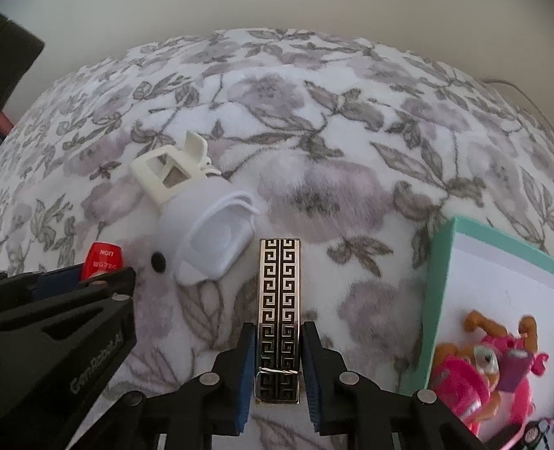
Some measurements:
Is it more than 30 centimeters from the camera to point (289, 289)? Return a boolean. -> false
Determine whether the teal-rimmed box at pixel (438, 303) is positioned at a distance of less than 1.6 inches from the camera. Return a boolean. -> false
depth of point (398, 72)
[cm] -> 22.6
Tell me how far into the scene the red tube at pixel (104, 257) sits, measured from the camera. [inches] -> 4.9
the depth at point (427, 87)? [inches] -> 8.4
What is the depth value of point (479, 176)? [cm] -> 15.7
